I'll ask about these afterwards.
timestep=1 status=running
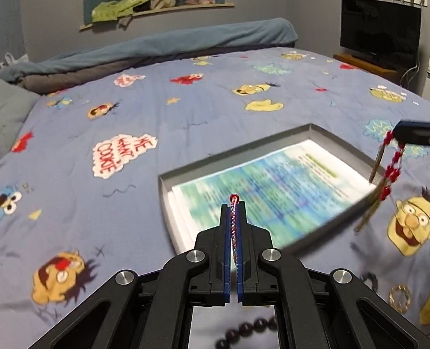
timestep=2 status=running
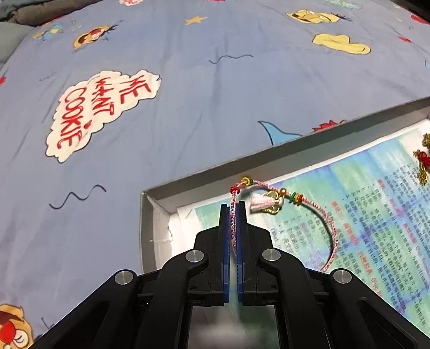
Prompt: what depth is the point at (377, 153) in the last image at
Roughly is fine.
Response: 157 mm.

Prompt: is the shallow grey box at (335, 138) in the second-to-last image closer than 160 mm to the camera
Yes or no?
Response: No.

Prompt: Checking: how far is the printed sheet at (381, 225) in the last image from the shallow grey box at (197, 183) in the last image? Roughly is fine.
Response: 132 mm.

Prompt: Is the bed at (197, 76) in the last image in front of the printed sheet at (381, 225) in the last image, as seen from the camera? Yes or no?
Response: No.

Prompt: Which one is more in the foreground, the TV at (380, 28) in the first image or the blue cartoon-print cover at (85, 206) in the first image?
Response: The blue cartoon-print cover.

